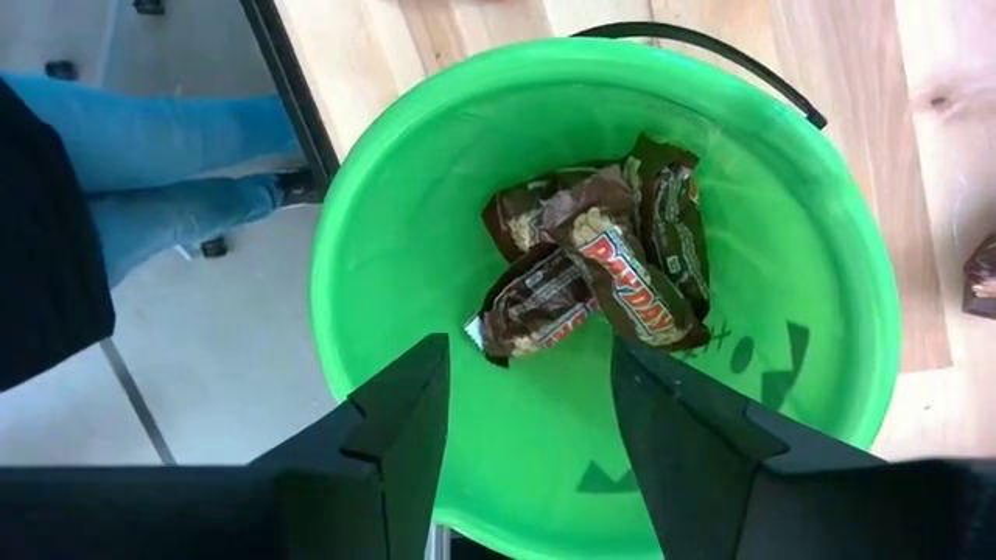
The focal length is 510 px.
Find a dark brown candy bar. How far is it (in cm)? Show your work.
Pixel: (537, 305)
Edges: (502, 276), (557, 341)
Apparent size = sqrt((557 - 502)**2 + (341 - 276)**2) = 85 px
True size ~ 4.0 cm
Depth = focal length * true size / apparent size = 510 * 4.0 / 85 = 24.0 cm
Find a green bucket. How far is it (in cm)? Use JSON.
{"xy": [402, 203], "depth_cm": 17.8}
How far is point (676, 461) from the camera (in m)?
0.079
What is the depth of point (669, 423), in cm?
8.0
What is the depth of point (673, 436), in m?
0.080
